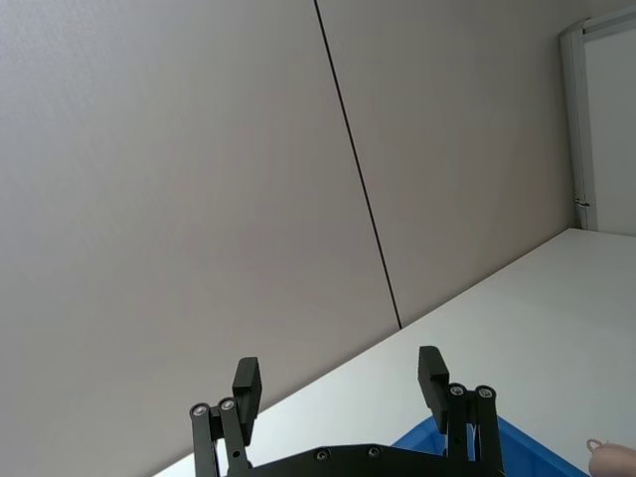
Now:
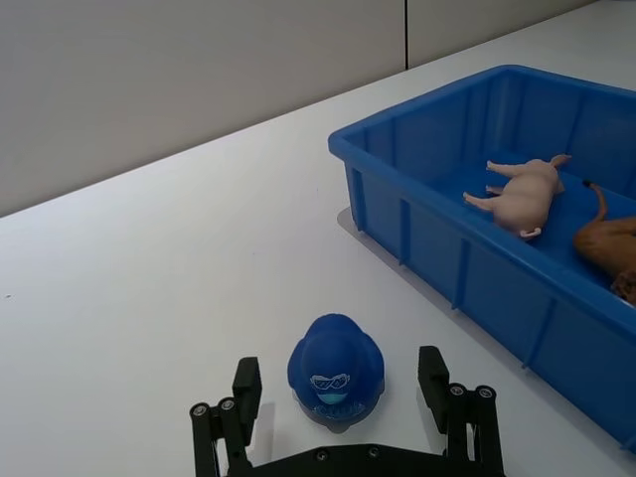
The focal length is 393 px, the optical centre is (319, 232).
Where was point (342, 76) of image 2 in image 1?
[341, 348]
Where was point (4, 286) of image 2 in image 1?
out of view
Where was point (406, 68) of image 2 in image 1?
[400, 326]
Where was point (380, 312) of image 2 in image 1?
out of view
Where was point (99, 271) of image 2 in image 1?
out of view
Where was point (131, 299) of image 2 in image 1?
out of view
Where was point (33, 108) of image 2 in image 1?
[75, 445]
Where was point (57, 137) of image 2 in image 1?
[92, 463]
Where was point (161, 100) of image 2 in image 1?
[182, 411]
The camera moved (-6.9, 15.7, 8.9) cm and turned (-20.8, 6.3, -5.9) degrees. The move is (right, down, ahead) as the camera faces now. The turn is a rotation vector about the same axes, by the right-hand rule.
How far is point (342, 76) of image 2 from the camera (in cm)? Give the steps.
Same point in image 1: (341, 348)
Lens distortion: small
Without the rotation = (341, 348) rotated by (20.8, -6.3, 5.9) degrees = (293, 202)
Parallax in y = 202 - 76 = 126 px
Pixels from centre = 202 - 232 = -30 px
Depth = (focal length * move down - pixels from centre * move ahead) / parallax = (393 * 15.7 - (-30) * 8.9) / 126 = (6170.1 - (-267)) / 126 = 6437.1 / 126 = 51.1 cm
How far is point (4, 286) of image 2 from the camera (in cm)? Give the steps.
Same point in image 1: out of view, so can't triangulate
Estimated depth ~ 28.7 cm
